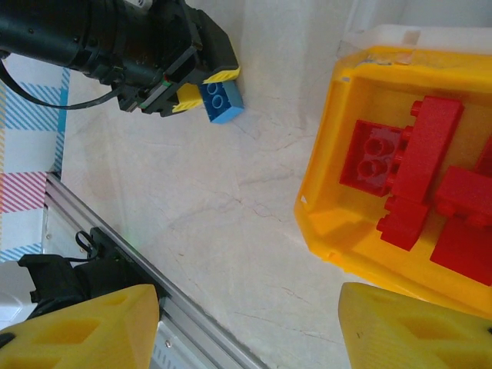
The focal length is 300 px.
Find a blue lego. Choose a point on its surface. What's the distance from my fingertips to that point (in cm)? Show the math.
Where the fingertips would meet: at (247, 299), depth ≈ 9.3 cm
Blue lego: at (223, 100), depth ≈ 29.1 cm
Ahead = object depth - fingertip depth = 29.1 - 9.3 = 19.8 cm
Right of the fingertips ≈ -2.0 cm
Down from the fingertips ≈ -11.7 cm
Total distance = √(ahead² + right² + down²) = √(19.8² + (-2.0)² + (-11.7)²) = 23.1 cm
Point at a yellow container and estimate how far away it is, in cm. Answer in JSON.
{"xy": [417, 74], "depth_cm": 14.9}
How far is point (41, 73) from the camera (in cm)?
55.3
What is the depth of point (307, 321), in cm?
28.2
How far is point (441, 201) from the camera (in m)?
0.172
